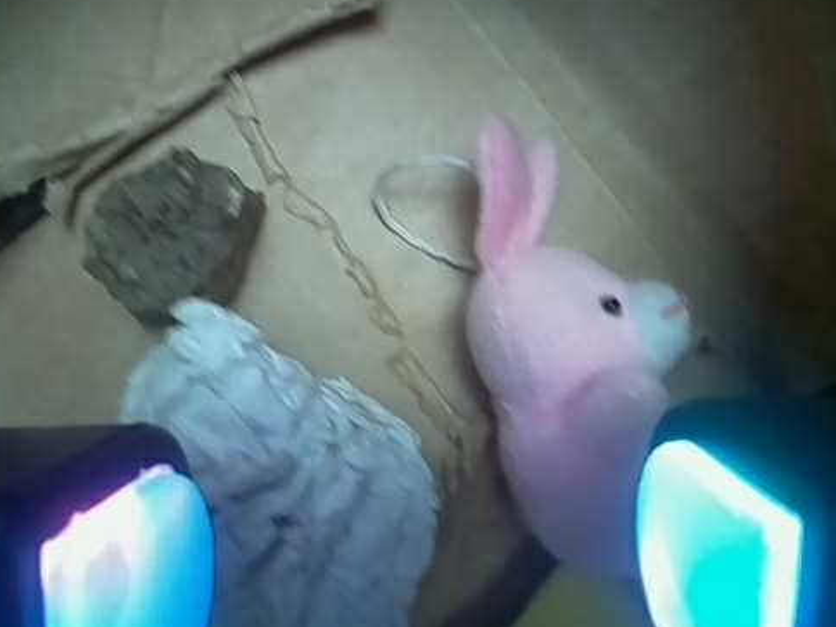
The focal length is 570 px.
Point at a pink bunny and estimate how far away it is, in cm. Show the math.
Position in the image: (572, 344)
Endpoints: (470, 341), (682, 353)
Apparent size = sqrt((682 - 470)^2 + (353 - 341)^2) = 212 px
Real size: about 3.8 cm
Depth = focal length * real size / apparent size = 570 * 3.8 / 212 = 10.2 cm
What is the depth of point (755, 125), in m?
0.130
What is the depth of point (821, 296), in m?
0.133
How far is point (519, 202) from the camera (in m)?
0.121
